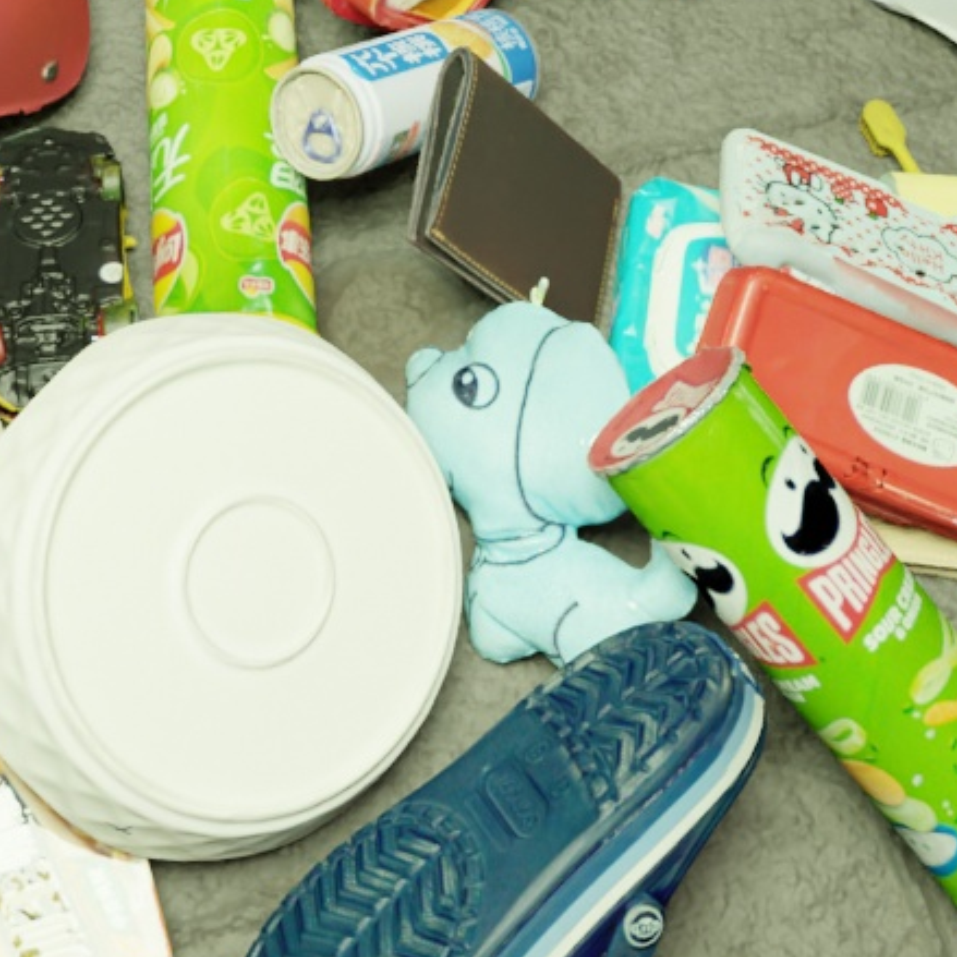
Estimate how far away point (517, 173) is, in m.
0.86
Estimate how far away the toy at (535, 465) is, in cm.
81.9
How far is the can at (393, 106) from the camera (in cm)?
88.1
